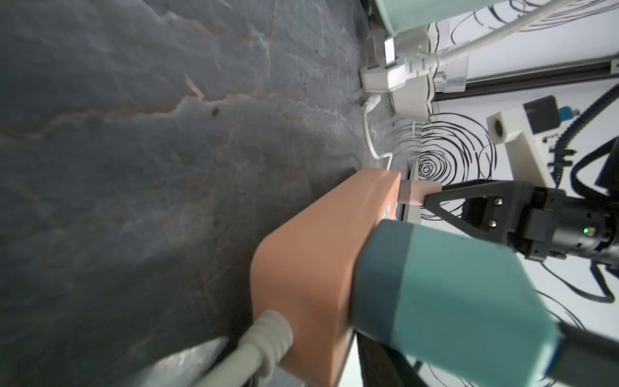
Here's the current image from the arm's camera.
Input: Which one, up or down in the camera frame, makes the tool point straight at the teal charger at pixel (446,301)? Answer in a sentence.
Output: Aiming the end effector at the teal charger at pixel (446,301) requires, in the camera image, a move up.
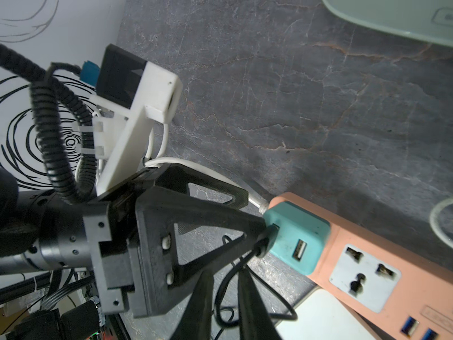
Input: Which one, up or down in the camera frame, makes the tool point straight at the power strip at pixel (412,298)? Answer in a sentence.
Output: Aiming the end effector at the power strip at pixel (412,298) requires, in the camera image, a move down.
